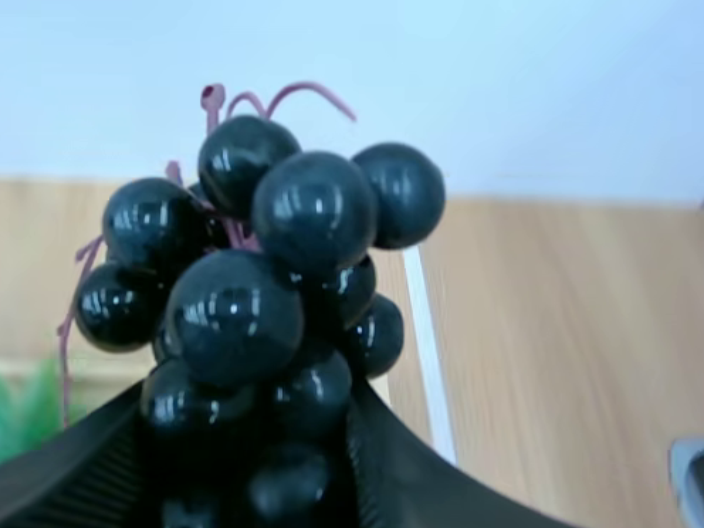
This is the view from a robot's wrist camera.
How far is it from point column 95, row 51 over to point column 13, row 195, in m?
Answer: Just about 0.153 metres.
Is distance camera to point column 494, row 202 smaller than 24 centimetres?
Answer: No
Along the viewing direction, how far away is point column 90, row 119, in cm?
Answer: Estimated at 42.7 centimetres.
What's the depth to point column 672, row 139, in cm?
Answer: Its depth is about 51.1 centimetres.
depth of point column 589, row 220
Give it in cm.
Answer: It's roughly 54.9 centimetres from the lens.
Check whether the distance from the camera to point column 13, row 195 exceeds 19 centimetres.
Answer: Yes
